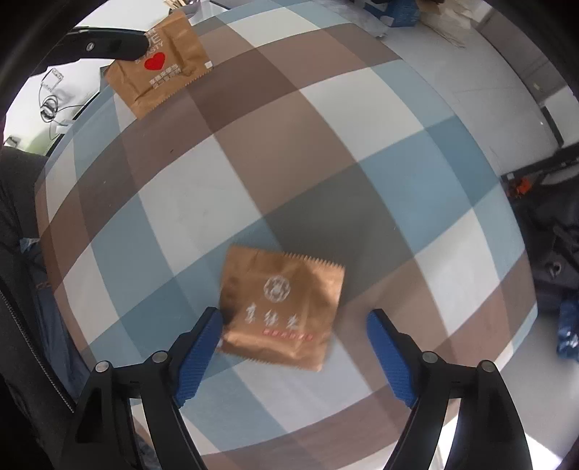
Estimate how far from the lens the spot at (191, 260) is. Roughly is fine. about 12 cm
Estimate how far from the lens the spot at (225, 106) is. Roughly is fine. about 12 cm
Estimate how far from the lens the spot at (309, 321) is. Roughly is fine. about 11 cm
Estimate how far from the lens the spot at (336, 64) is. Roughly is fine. about 12 cm
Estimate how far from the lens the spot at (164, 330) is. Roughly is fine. about 12 cm
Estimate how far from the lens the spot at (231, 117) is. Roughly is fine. about 12 cm
